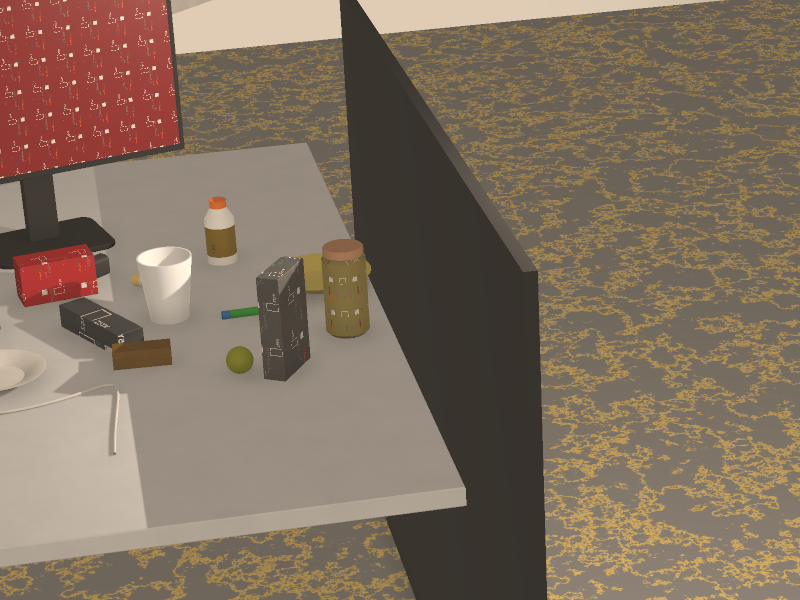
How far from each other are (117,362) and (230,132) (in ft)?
12.270

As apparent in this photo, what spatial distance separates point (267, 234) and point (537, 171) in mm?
2726

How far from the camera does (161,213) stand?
3.993 m

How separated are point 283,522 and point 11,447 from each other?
1.550 feet

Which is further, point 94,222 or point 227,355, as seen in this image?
point 94,222

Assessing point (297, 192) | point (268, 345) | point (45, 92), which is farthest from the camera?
point (297, 192)

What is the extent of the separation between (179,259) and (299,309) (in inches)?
12.98

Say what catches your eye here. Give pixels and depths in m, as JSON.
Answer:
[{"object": "box", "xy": [55, 275], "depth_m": 3.594}]

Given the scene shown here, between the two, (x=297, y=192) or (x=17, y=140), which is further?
(x=297, y=192)

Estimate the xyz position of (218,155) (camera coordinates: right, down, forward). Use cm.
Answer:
(-36.8, -29.3, 429.5)

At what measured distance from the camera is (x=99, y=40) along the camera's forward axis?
377.8 cm

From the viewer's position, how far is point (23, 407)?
3210mm

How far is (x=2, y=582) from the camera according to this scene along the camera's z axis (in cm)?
431.6

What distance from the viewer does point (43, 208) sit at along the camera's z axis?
151.43 inches

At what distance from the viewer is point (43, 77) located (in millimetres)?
3754

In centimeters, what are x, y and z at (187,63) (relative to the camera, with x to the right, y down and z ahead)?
(-78.3, -87.2, 780.3)

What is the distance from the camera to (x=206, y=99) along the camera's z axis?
7.369 meters

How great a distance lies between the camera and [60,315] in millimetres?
3498
